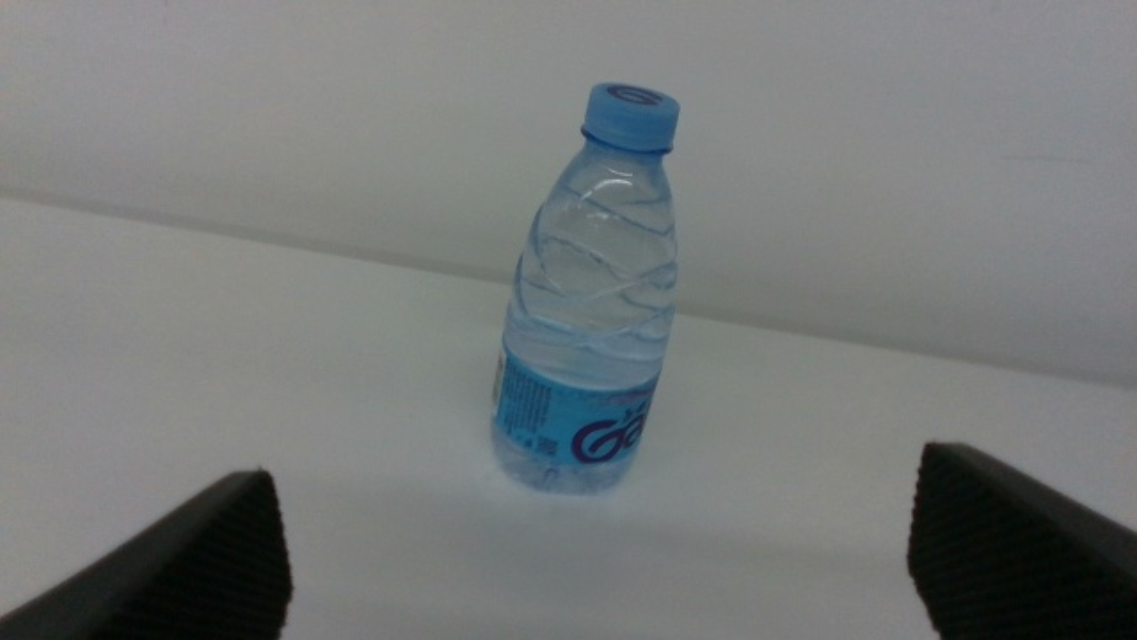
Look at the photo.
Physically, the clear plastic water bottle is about 16.0 cm in length.
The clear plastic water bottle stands 17.2 cm high.
